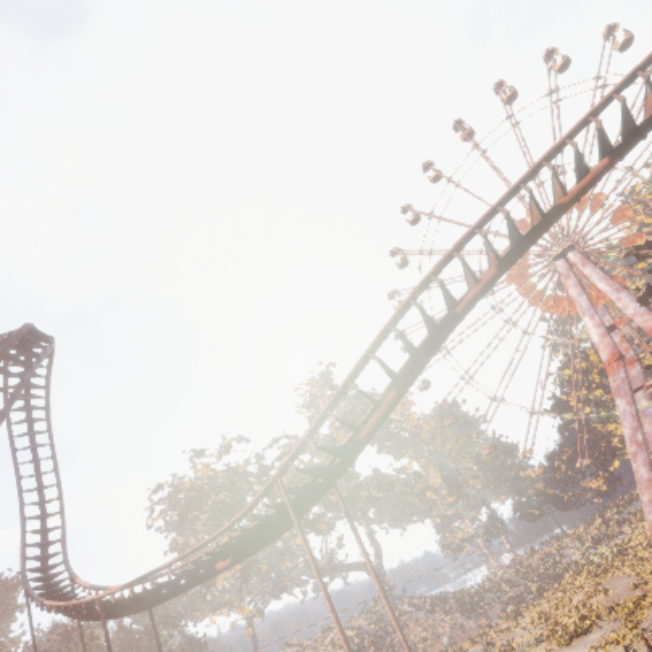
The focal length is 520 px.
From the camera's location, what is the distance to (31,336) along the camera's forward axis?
76.5 feet

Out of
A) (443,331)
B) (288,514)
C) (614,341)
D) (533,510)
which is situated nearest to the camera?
(443,331)

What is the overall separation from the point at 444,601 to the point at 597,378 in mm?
30839

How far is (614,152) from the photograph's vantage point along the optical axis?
52.6 feet

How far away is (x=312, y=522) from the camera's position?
5156cm

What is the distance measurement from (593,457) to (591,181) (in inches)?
2087

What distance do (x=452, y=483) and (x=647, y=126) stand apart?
5640cm

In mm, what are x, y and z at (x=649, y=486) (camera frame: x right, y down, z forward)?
(26899, 13780, 44284)

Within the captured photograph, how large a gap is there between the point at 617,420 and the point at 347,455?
62.9 metres

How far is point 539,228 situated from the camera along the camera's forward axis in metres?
15.6

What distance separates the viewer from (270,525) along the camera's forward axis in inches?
655

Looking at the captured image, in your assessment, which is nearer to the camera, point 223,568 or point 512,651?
point 223,568

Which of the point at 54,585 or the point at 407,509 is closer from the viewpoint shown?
the point at 54,585

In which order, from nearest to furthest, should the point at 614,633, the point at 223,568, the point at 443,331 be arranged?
the point at 443,331 → the point at 223,568 → the point at 614,633

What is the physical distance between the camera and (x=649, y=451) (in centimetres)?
4930

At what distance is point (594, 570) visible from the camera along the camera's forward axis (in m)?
42.8

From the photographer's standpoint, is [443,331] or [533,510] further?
[533,510]

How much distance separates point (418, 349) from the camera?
16.0 meters

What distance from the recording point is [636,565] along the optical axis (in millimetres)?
38846

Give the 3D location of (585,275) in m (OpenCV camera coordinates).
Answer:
(25.34, -4.55, 54.06)

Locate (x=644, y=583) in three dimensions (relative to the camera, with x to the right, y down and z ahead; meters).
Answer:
(20.55, 16.92, 33.61)

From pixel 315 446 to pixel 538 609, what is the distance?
38901 millimetres

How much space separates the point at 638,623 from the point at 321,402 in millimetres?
49562
